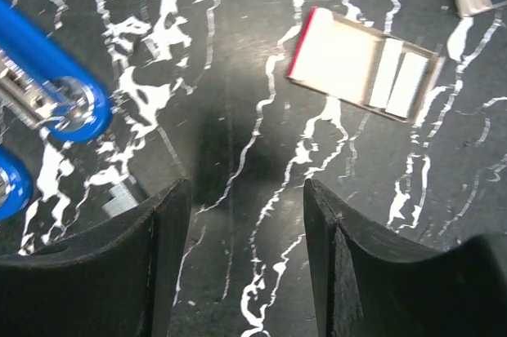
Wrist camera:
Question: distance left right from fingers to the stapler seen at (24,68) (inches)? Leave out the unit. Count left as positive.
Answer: +4.1

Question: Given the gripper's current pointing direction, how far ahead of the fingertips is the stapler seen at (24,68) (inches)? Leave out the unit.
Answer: 2.1

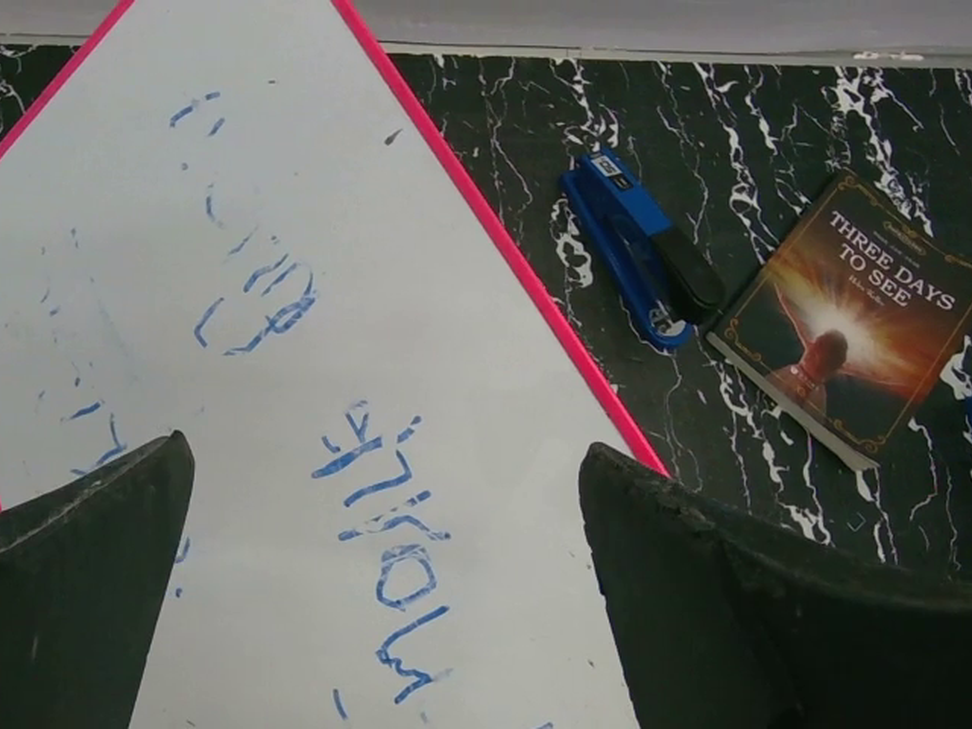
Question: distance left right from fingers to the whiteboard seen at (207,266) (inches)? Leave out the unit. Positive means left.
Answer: +3.0

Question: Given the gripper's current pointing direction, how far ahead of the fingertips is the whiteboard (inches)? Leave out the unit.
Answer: 5.3

